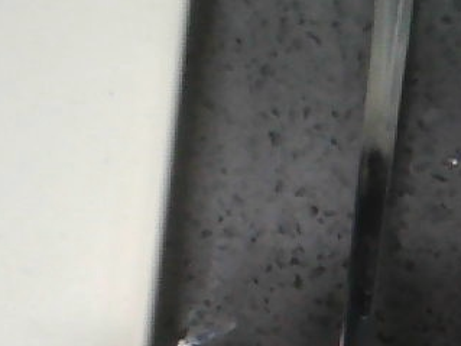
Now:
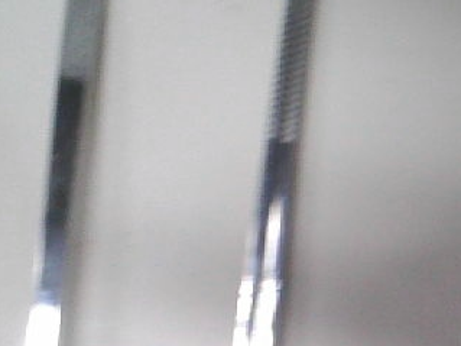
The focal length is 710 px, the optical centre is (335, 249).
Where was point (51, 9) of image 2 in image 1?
out of view
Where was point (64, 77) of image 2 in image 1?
out of view
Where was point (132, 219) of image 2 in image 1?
out of view
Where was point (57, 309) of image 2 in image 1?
out of view
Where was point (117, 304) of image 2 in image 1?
out of view
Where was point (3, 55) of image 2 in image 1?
out of view
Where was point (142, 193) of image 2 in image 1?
out of view
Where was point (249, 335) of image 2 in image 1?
out of view
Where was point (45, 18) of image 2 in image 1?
out of view
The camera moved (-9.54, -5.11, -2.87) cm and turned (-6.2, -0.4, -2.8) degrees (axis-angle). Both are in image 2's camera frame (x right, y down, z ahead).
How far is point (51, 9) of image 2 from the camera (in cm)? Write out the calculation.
Match in image 1: out of view, so can't triangulate
Estimated depth ≈ 18.2 cm
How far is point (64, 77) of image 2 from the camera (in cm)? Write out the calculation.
Match in image 1: out of view, so can't triangulate
Estimated depth ≈ 18.4 cm
